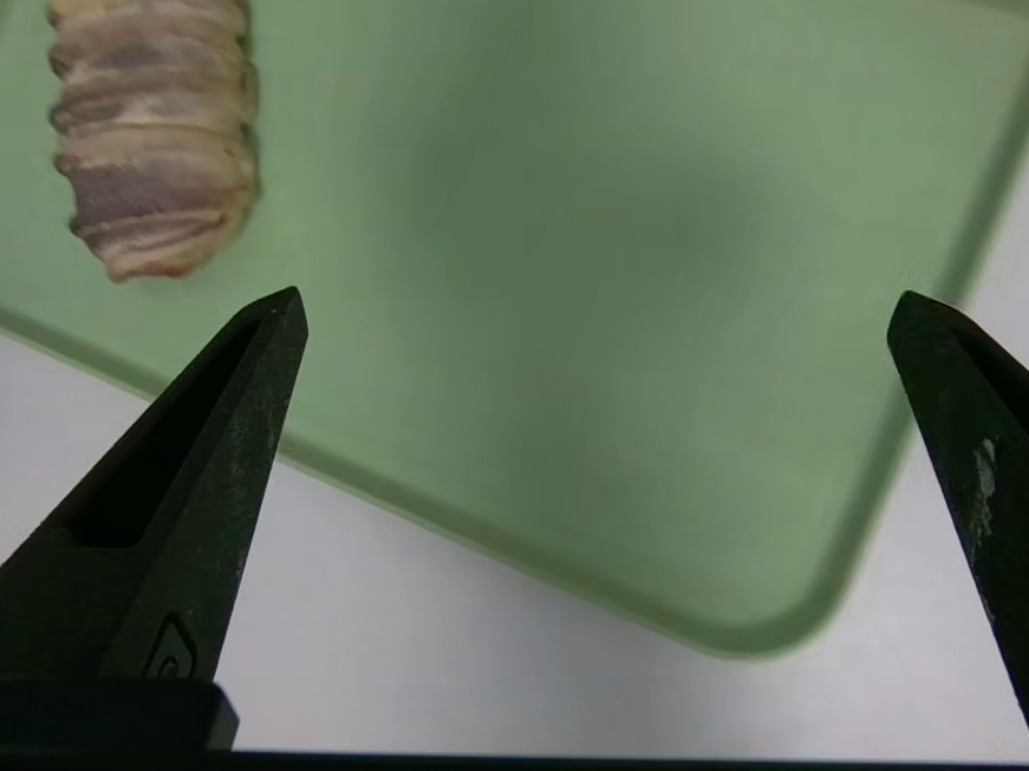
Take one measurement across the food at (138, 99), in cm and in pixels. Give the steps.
True size ≈ 6.4 cm
Opposite edges: (58, 102), (252, 97)
Apparent size = √((252 − 58)² + (102 − 97)²) = 194 px
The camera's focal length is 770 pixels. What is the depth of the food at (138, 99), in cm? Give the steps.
Depth = focal length × true size ÷ apparent size = 770 × 6.4 ÷ 194 = 25.4 cm
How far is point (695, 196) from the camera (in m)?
0.260
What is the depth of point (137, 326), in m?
0.299
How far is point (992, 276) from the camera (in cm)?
24.5
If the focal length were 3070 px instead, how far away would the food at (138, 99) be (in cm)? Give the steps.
Depth = focal length × true size ÷ apparent size = 3070 × 6.4 ÷ 194 = 101.3 cm
